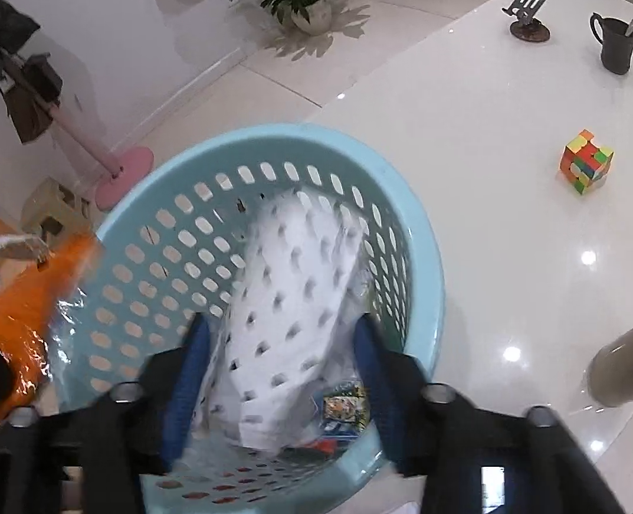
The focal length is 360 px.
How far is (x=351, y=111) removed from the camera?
0.61 metres

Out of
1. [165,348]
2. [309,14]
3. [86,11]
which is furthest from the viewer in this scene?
[309,14]

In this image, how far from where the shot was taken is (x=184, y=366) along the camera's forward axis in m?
0.09

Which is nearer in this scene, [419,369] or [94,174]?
[419,369]

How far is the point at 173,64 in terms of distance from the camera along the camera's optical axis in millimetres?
1513

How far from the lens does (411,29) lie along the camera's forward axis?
1.35m

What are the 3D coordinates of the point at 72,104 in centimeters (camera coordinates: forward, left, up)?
(133.0, 114.6, 71.5)

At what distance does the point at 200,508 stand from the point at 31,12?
1812 mm

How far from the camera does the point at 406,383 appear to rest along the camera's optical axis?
0.298ft

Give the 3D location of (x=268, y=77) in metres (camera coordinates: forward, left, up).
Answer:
(1.510, 0.208, 0.820)

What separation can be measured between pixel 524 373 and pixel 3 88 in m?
1.74

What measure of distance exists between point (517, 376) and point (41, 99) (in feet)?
5.39

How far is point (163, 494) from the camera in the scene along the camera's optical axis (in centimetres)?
16.0

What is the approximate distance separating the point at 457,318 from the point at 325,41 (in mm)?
1574

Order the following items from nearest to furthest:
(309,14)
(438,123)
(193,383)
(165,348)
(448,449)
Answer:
(448,449)
(193,383)
(165,348)
(438,123)
(309,14)

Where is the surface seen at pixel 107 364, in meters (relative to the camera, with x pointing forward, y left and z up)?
(0.251, 0.167, -0.090)

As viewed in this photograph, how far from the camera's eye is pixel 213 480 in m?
0.21

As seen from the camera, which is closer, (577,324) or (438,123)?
(577,324)

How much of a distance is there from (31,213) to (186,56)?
1.08m

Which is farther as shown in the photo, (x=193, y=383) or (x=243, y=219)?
(x=243, y=219)

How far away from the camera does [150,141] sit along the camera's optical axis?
5.305 feet

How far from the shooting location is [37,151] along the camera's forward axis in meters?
1.35

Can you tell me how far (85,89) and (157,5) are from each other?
52.6 cm
